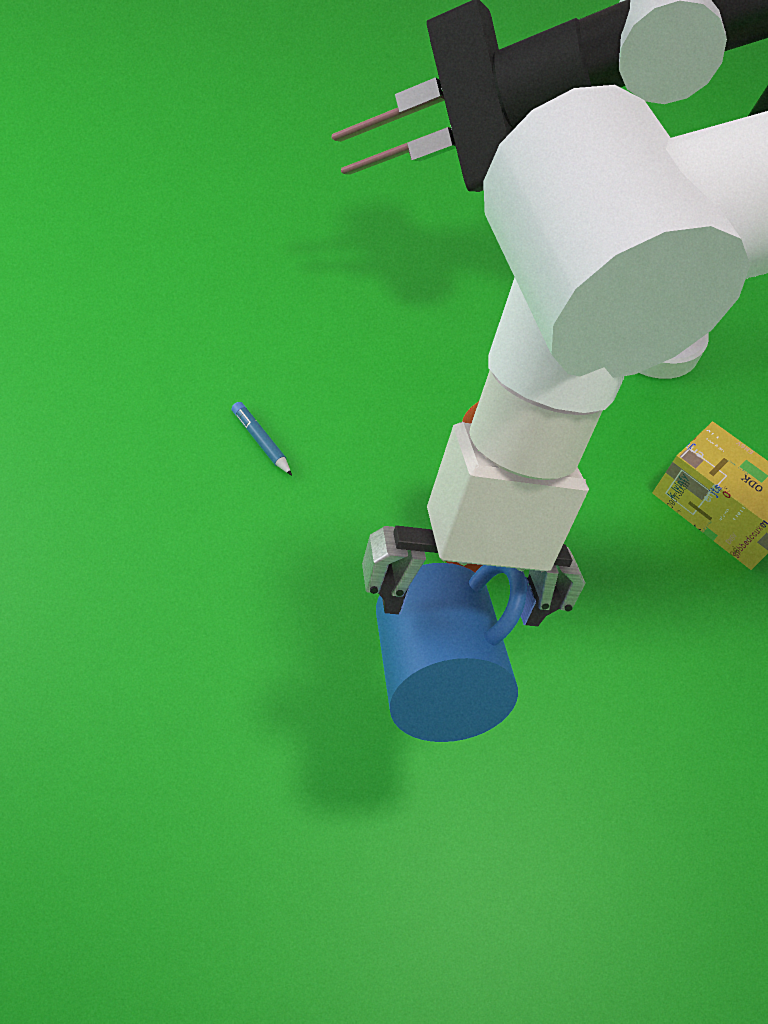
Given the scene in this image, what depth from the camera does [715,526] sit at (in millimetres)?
814

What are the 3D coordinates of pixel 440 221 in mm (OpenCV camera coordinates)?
(77, -395, 1066)

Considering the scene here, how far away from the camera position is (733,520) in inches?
31.10

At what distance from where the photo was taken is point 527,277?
33.3cm

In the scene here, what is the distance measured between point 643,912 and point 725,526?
37.8 cm

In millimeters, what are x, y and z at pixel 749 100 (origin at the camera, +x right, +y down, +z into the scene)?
(587, -661, 1261)

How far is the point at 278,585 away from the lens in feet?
2.539

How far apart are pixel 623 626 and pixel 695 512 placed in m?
0.153

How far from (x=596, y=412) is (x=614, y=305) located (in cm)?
6.9

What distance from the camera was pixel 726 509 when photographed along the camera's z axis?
788mm

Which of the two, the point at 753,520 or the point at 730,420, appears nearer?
the point at 753,520

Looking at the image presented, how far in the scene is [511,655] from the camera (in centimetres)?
75.0

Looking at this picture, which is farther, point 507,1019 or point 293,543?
point 293,543

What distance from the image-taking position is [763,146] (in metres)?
0.305

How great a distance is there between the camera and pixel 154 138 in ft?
3.682

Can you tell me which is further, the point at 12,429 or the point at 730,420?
the point at 730,420

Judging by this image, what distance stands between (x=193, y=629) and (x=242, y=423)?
24.1 centimetres
